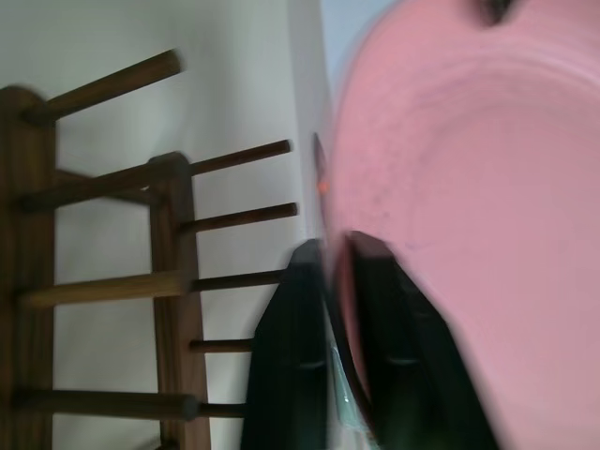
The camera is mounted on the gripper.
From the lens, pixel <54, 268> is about 15.3 cm away.
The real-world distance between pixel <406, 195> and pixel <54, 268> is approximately 14.3 cm.
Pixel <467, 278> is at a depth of 11.6 cm.
